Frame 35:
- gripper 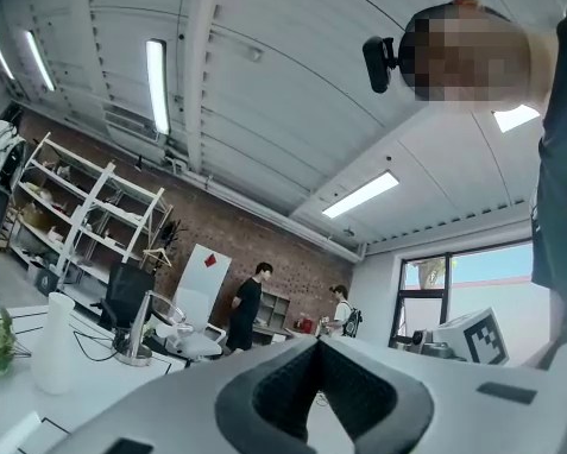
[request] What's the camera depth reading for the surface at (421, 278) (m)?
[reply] 2.50 m.
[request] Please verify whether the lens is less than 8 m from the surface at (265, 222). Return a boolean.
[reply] True
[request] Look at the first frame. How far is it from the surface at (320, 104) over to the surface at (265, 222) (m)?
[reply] 2.33 m.
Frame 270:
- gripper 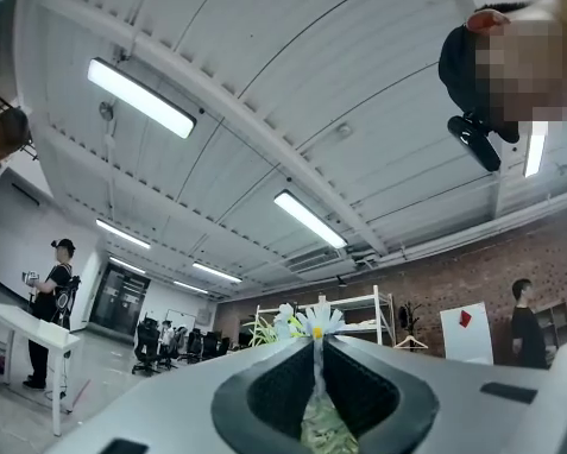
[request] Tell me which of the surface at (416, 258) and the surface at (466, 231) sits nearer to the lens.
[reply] The surface at (466, 231).
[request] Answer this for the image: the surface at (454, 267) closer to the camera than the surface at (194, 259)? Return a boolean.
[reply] True
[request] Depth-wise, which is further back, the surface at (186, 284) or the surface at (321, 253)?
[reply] The surface at (186, 284).
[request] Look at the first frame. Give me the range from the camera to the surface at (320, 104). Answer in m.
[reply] 1.54 m.
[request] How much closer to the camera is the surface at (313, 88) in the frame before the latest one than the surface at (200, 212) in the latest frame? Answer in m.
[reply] 1.44 m.
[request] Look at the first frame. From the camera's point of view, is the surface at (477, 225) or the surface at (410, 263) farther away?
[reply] The surface at (410, 263).
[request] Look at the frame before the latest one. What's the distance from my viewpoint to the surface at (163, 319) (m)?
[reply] 1.39 m.
